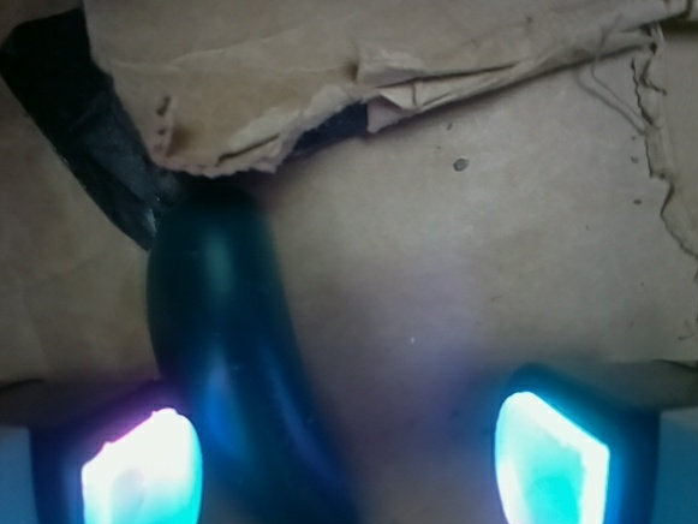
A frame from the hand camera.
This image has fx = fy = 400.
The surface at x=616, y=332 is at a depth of 0.075 metres.
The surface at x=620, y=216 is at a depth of 0.073 metres.
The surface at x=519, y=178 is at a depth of 0.073 metres.
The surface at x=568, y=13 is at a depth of 0.066 metres.
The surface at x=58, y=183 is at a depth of 0.077 metres.
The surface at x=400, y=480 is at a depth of 0.081 metres.
